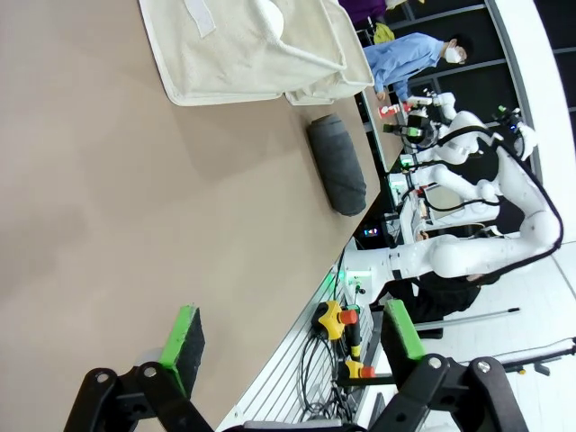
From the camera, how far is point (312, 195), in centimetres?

60.4 cm

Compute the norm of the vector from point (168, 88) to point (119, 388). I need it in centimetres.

31.3 cm

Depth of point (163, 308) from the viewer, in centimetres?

27.4 cm

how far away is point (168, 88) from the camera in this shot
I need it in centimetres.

31.9 cm

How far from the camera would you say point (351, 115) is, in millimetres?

986 mm

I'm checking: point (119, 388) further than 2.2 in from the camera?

yes

